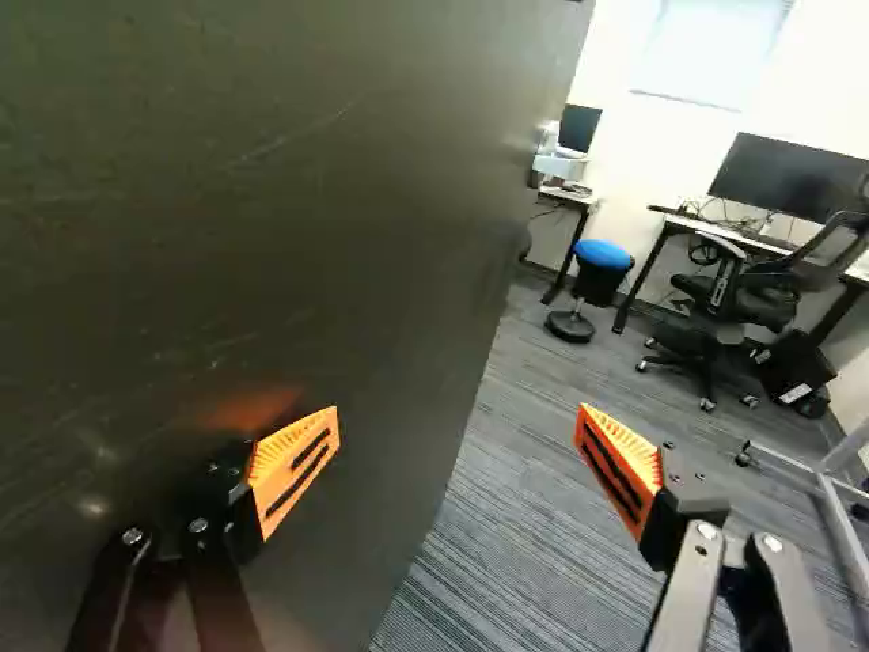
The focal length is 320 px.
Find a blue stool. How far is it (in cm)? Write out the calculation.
Pixel: (604, 264)
Opposite edges: (557, 336), (611, 243)
Span in the image = sqrt((611 - 557)^2 + (336 - 243)^2) = 108 px
True span ≈ 61.5 cm
Distance from the camera = focal length * true span / span in the image = 320 * 61.5 / 108 = 182.2 cm
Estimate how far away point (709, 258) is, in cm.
216.7
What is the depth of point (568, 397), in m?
1.596
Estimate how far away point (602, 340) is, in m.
2.148
